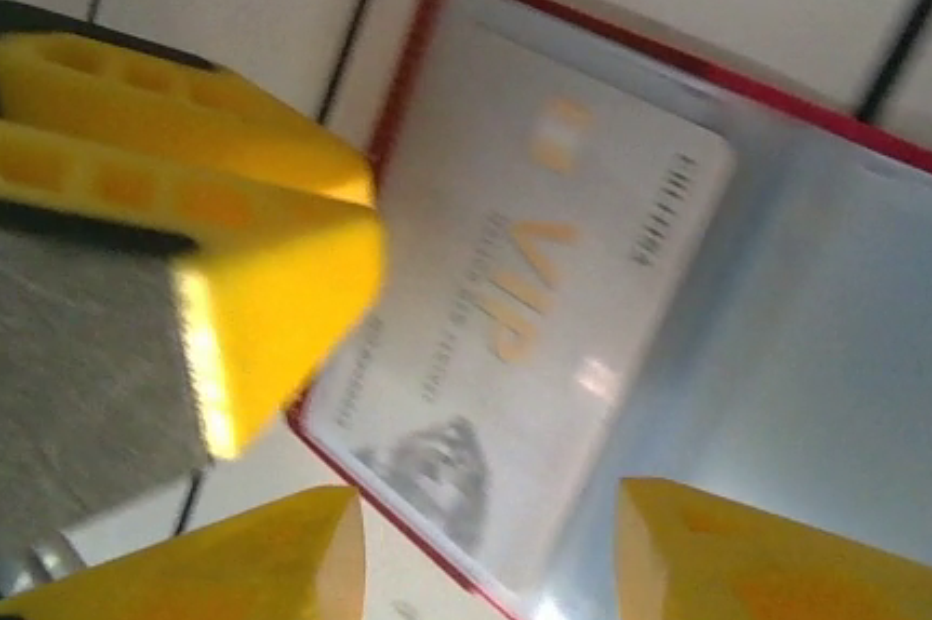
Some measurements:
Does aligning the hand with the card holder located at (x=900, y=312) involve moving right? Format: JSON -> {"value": true}
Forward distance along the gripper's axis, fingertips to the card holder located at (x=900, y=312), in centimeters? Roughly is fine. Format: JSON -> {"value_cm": 2}
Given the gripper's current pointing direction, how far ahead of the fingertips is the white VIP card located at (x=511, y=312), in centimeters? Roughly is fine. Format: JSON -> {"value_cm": 5}
